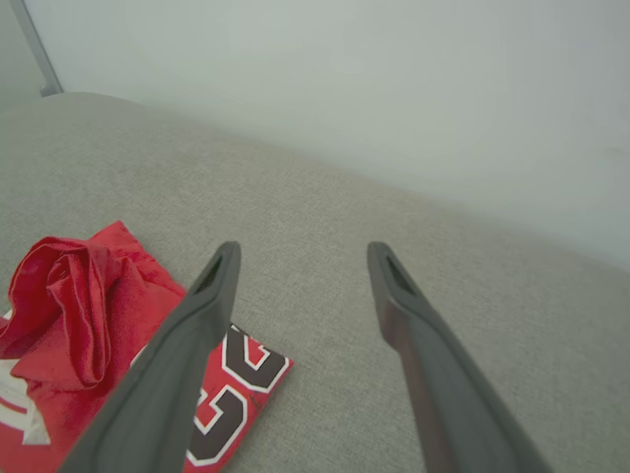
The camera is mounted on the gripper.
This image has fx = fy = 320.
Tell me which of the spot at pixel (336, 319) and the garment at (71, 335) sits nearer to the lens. The garment at (71, 335).
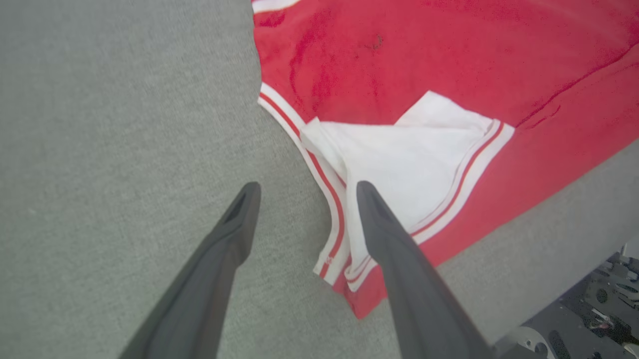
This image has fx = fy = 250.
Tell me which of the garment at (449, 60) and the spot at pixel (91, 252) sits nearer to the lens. The spot at pixel (91, 252).
